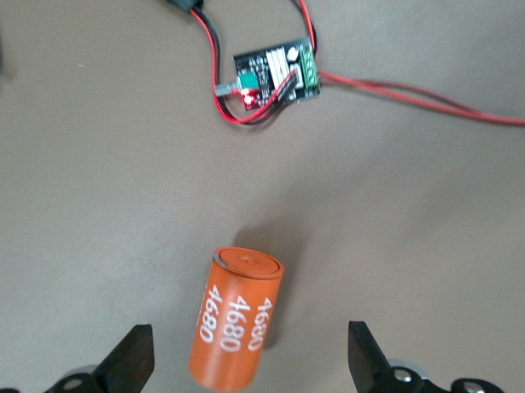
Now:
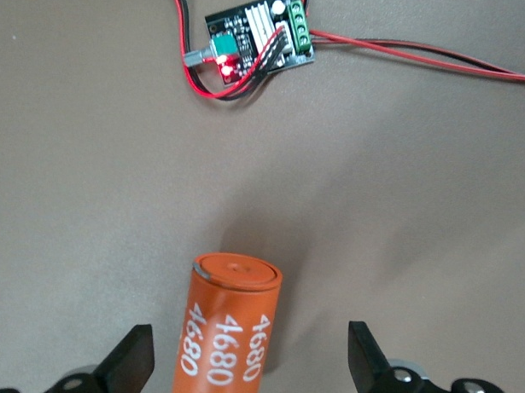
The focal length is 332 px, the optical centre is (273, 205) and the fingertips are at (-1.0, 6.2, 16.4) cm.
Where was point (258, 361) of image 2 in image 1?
[260, 334]
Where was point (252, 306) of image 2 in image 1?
[258, 291]
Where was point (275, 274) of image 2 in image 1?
[278, 266]
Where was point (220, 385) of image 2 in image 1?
[230, 351]
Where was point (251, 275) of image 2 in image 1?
[259, 267]
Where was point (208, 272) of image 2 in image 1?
[225, 261]
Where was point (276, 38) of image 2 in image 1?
[290, 78]
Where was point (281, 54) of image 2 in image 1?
[293, 90]
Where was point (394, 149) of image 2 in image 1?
[383, 170]
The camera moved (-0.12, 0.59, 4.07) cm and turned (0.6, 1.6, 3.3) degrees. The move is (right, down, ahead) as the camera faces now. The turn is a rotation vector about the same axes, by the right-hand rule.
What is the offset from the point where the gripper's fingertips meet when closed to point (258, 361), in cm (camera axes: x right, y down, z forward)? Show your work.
In image 1: (260, 334)
Lens distortion: small
Corrected for the turn = (260, 334) rotated by (-0.6, -1.6, -3.3) degrees = (258, 339)
Shift in y = 339 - 361 = -22 px
Pixels from centre = 339 - 205 = 134 px
Depth = (focal length * move down - pixels from centre * move ahead) / shift = (332 * 0.59 - 134 * 4.07) / (-22) = (195.88 - 545.38) / (-22) = -349.5 / (-22) = 15.9 cm
Right of the camera = (x - centre x) * depth / focal length = (258 - 273) * 15.9 / 332 = -0.7 cm
Down from the camera = (y - centre y) * depth / focal length = (361 - 205) * 15.9 / 332 = 7.5 cm
From the fingertips = (right, down, depth) - fingertips = (-0.7, 7.5, 15.9) - (-1.0, 6.2, 16.4) = (0.3, 1.3, -0.5) cm
Between the fingers? maybe
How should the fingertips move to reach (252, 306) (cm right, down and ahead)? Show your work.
In image 1: (258, 291)
Lens distortion: small, but there's too little parallax to triangulate reliably
Depth by eye ≈ 15.3 cm
Right of the camera = (x - centre x) * depth / focal length = (252 - 273) * 15.3 / 332 = -1.0 cm
Down from the camera = (y - centre y) * depth / focal length = (306 - 205) * 15.3 / 332 = 4.7 cm
From the fingertips = (right, down, depth) - fingertips = (-1.0, 4.7, 15.3) - (-1.0, 6.2, 16.4) = (0.0, -1.5, -1.1) cm
Between the fingers? maybe
